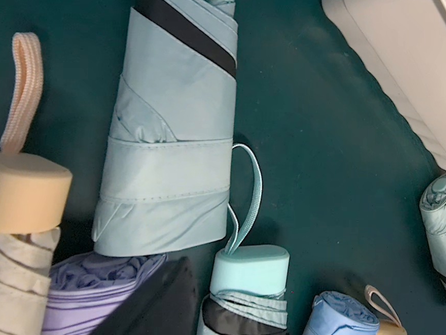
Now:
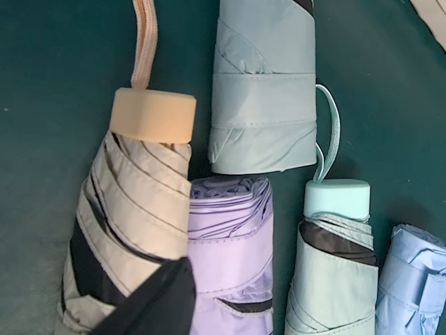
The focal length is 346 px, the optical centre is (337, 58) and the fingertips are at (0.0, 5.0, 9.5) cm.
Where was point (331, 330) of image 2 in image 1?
out of view
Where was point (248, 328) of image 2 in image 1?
out of view
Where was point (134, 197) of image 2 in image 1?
out of view
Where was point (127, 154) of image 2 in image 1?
out of view
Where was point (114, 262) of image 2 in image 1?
out of view
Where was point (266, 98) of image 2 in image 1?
[166, 168]
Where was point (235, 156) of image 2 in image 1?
[121, 235]
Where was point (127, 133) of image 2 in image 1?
out of view
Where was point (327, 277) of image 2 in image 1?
out of view
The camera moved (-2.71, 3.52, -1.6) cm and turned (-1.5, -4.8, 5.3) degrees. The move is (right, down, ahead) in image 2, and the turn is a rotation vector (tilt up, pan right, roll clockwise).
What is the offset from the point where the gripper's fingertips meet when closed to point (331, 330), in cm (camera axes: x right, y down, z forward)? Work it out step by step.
Match in image 1: out of view, so can't triangulate
Depth by eye ≈ 23.3 cm
Right of the camera ≈ -0.4 cm
Down from the camera ≈ 17.1 cm
Offset = (right, down, depth) - fingertips = (-0.4, 17.1, 23.3) - (0.0, 5.0, 9.5) = (-0.4, 12.1, 13.8) cm
Would closing now pinch that exact spot? no
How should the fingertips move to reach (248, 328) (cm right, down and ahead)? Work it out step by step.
Match in image 1: out of view, so can't triangulate
Depth by eye ≈ 19.9 cm
Right of the camera ≈ -5.1 cm
Down from the camera ≈ 14.5 cm
Offset = (right, down, depth) - fingertips = (-5.1, 14.5, 19.9) - (0.0, 5.0, 9.5) = (-5.1, 9.5, 10.4) cm
Would closing now pinch that exact spot? no
